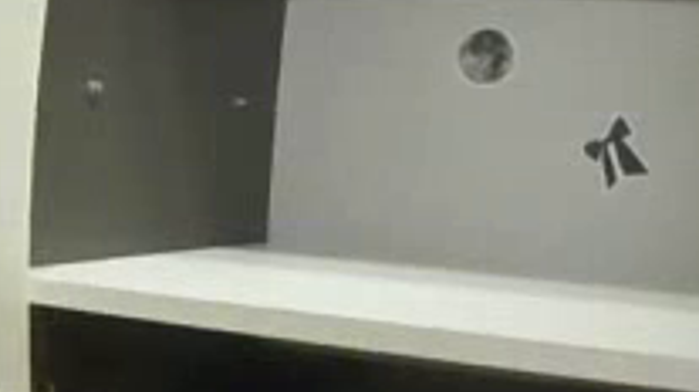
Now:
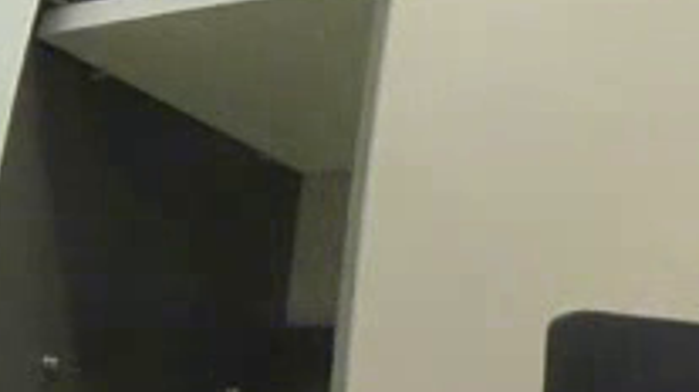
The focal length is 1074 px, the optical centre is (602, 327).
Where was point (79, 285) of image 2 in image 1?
out of view
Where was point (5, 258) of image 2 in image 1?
out of view
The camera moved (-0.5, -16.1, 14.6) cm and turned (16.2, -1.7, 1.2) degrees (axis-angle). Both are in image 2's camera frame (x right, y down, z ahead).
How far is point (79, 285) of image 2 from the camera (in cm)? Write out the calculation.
In image 1: out of view, so can't triangulate
Depth by eye ≈ 47.3 cm
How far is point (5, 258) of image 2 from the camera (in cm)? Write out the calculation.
In image 1: out of view, so can't triangulate
Depth by eye ≈ 42.2 cm
